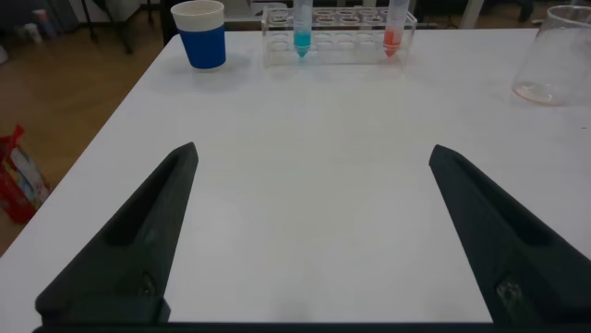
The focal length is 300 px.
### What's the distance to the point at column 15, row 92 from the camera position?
1.89 m

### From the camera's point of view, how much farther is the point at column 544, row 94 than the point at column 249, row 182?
0.09 m

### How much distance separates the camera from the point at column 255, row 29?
2.00 m

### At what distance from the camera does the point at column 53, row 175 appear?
1.35 m

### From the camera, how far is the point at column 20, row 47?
2.41 m

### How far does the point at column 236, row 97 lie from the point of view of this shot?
0.43 m

